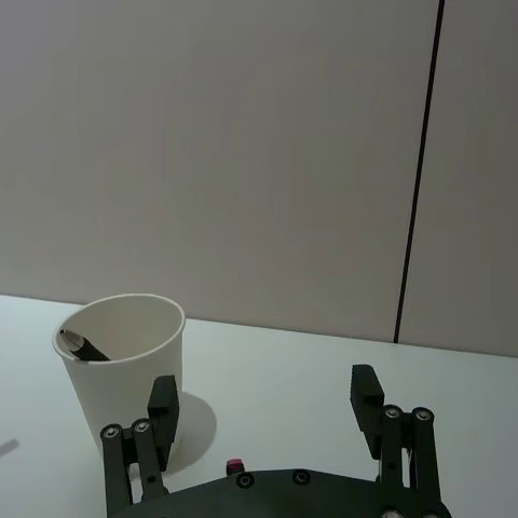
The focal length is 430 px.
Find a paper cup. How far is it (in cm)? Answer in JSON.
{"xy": [135, 329], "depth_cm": 33.7}
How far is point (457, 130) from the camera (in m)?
0.357
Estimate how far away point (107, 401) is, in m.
0.273
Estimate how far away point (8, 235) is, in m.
0.529
